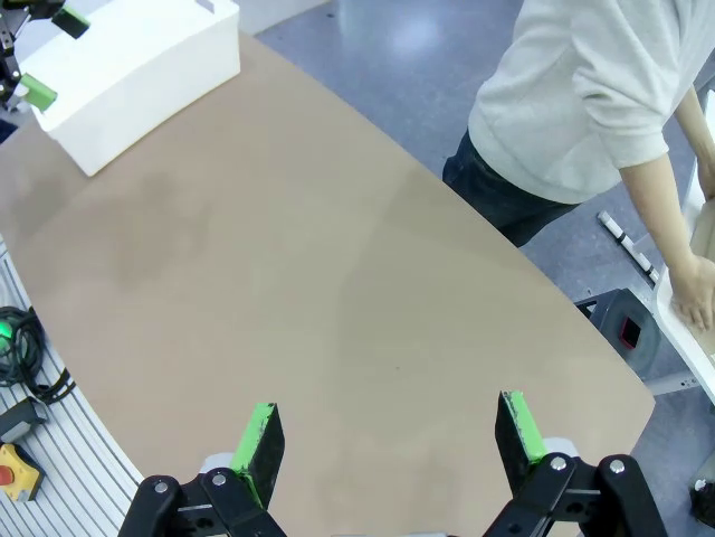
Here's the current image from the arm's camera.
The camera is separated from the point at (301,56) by 199 cm.
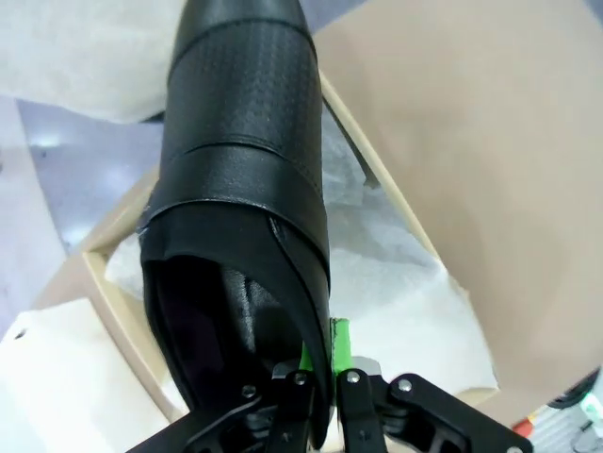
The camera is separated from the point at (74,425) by 36 cm.
